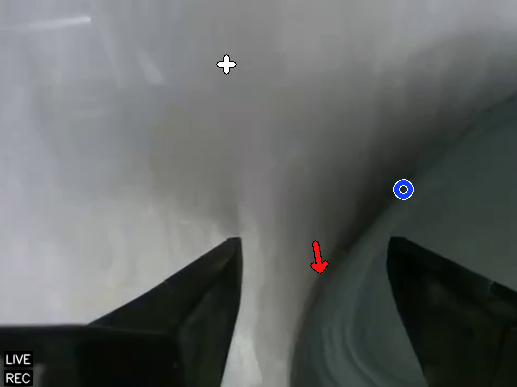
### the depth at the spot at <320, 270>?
approx. 12.5 centimetres

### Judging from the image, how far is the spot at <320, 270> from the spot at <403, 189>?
approx. 4.1 centimetres

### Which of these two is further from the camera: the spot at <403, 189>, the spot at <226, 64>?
the spot at <403, 189>

